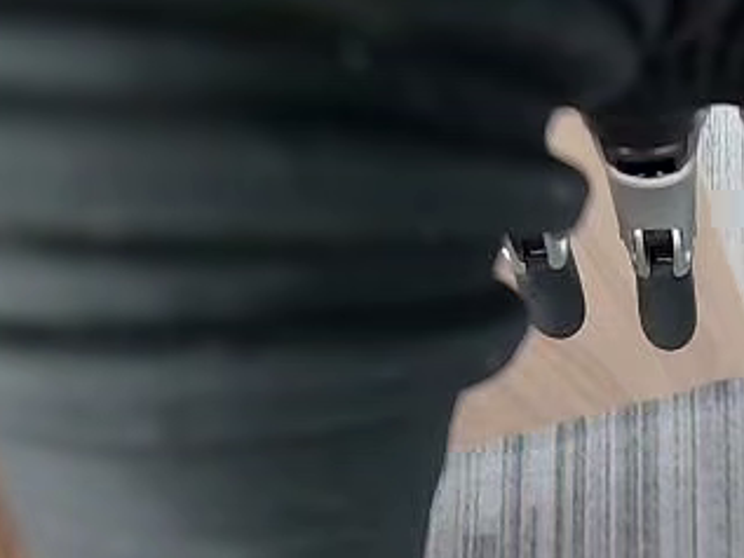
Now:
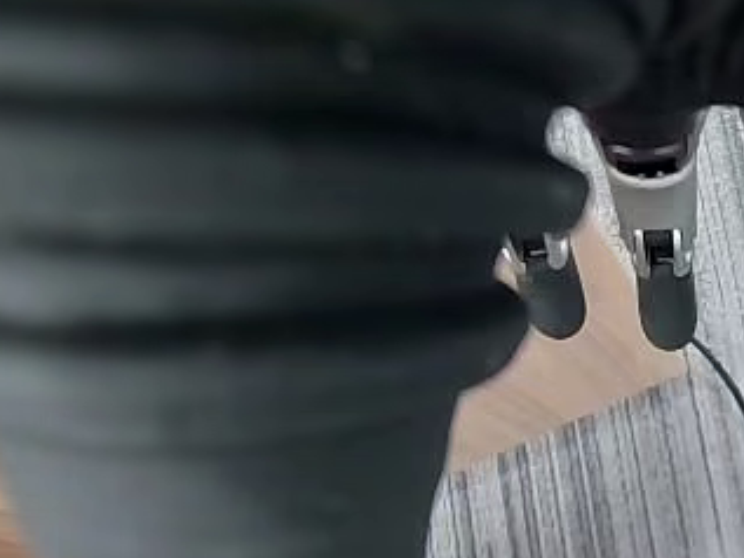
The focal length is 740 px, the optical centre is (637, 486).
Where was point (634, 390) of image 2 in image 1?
[704, 380]
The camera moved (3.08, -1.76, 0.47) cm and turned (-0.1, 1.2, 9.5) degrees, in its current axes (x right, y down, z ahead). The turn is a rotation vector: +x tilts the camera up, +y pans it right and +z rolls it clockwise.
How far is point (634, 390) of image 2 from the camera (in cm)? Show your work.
In image 1: (704, 380)
Lens distortion: small
Without the rotation = (704, 380) rotated by (0.1, -1.2, -9.5) degrees = (670, 371)
Shift in x = 670 − 634 = 36 px
Pixels from centre = 670 − 637 = 33 px
Depth = (focal length × move right − pixels from centre × move ahead) ÷ shift = (740 × 3.08 − 33 × 0.47) ÷ 36 = (2279.2 − 15.51) ÷ 36 = 2263.69 ÷ 36 = 62.9 cm
